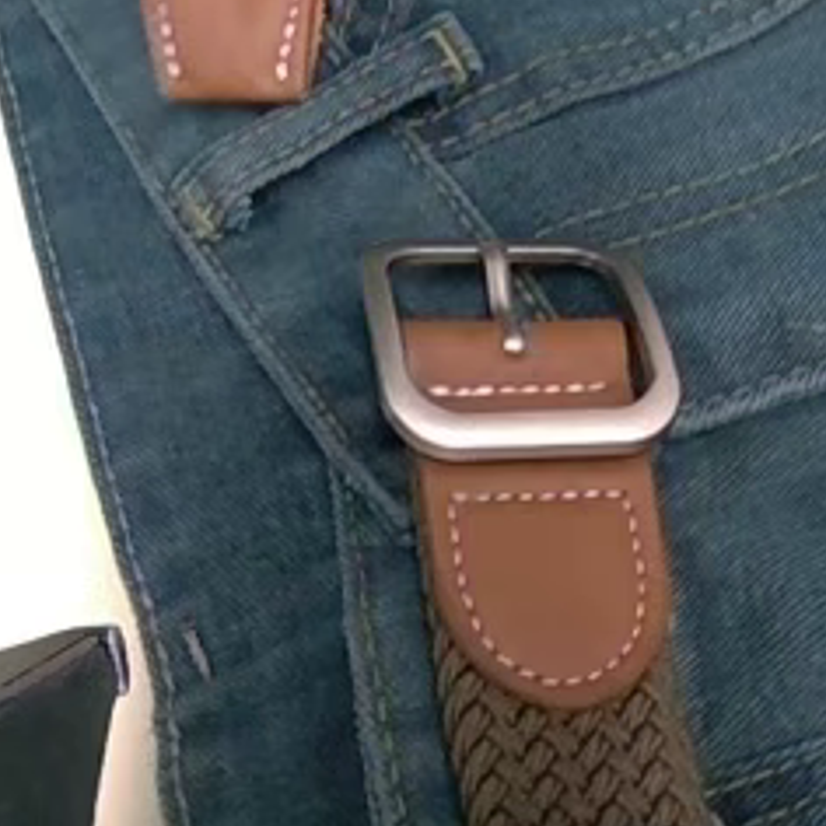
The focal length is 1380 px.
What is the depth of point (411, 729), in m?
0.173
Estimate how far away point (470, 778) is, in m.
0.168
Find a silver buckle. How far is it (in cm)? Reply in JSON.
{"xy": [544, 432], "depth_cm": 18.5}
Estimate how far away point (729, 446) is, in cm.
20.2
